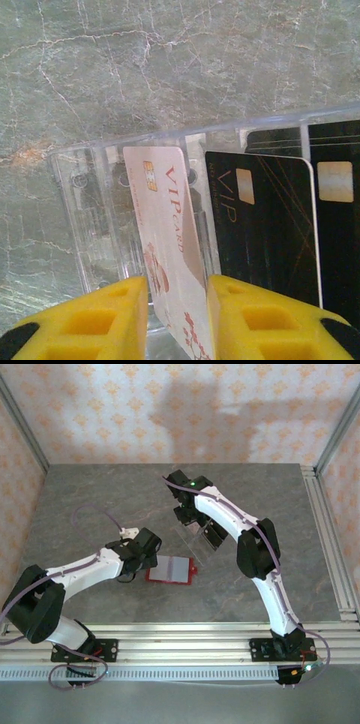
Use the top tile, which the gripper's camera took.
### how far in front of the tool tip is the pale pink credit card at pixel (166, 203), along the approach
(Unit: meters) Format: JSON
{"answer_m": 0.024}

